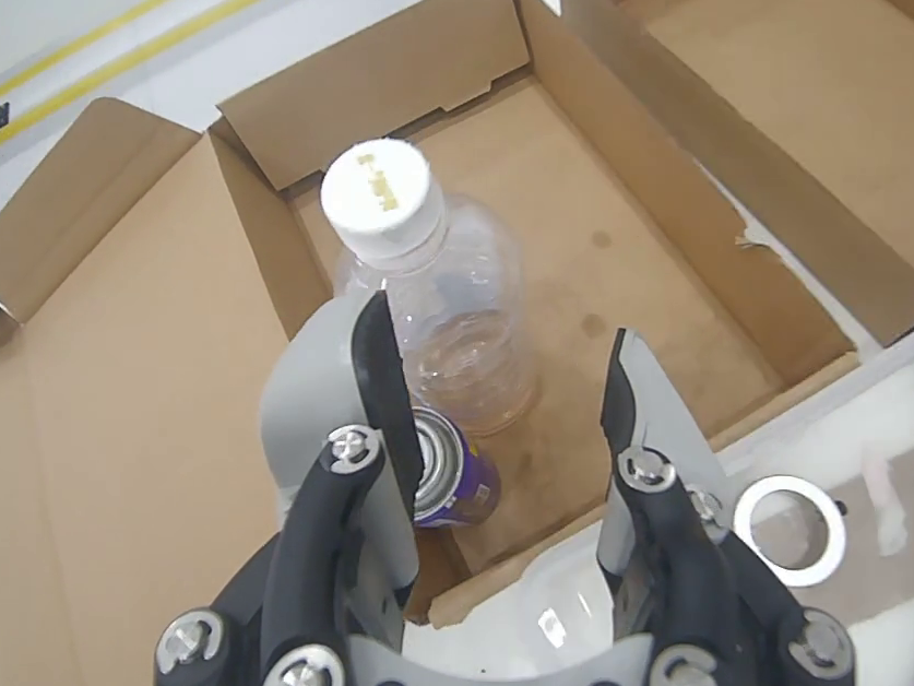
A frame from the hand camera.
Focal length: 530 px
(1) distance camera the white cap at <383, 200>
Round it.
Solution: It's 13 centimeters away.
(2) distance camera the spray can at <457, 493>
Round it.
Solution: It's 20 centimeters away.
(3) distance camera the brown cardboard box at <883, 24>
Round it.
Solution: It's 35 centimeters away.
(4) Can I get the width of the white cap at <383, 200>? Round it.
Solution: 3 centimeters wide.
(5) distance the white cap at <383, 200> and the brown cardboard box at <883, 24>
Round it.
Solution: The distance is about 42 centimeters.
